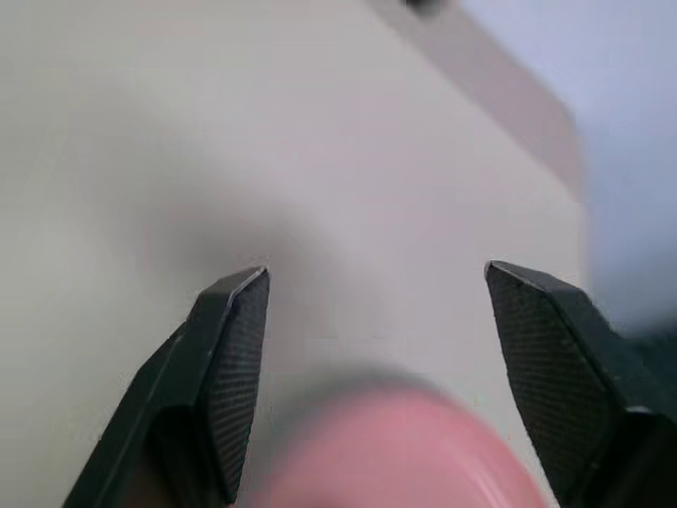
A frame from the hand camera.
Question: how far away is the point at x=574, y=409 from the camera in this shot
(Unit: cm)
Answer: About 6.4 centimetres

Question: distance from camera to the point at x=167, y=368 in cm?
Answer: About 6.3 centimetres

Question: How far does the camera sit from the point at x=223, y=355 in cm?
Answer: About 6.6 centimetres

